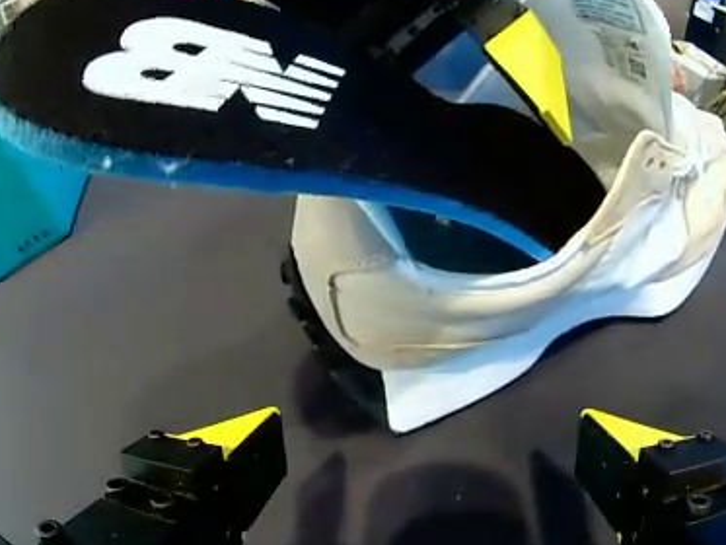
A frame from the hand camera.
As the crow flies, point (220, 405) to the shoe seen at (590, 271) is 7.5 inches.
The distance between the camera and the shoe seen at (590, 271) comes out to 5.2 inches.
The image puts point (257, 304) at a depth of 9.6 inches.
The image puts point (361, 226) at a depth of 4.9 inches.
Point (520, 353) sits 6.7 inches from the camera.
